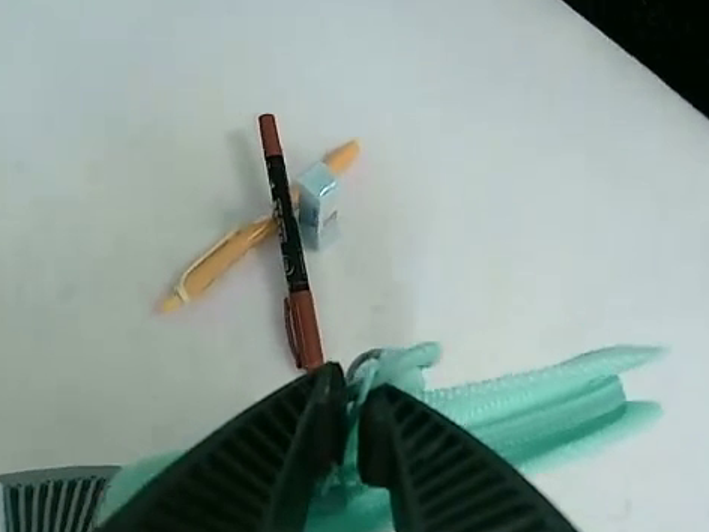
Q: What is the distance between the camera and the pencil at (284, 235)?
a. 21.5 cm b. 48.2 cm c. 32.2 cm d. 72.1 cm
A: c
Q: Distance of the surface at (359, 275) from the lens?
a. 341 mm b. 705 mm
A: a
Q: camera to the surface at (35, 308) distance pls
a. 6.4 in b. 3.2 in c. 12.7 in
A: c
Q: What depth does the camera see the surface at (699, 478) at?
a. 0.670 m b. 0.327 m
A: b
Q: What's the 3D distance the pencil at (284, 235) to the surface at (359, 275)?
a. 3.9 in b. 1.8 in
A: b
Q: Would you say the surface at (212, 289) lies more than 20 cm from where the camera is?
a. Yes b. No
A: a
